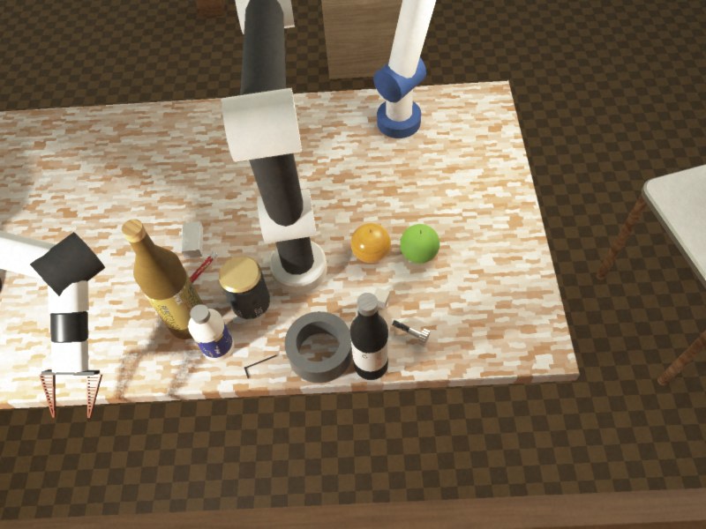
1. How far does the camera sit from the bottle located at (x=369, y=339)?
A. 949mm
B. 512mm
A
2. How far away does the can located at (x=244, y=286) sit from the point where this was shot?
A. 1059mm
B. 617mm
A
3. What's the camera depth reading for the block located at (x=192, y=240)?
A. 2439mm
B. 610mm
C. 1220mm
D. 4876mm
C
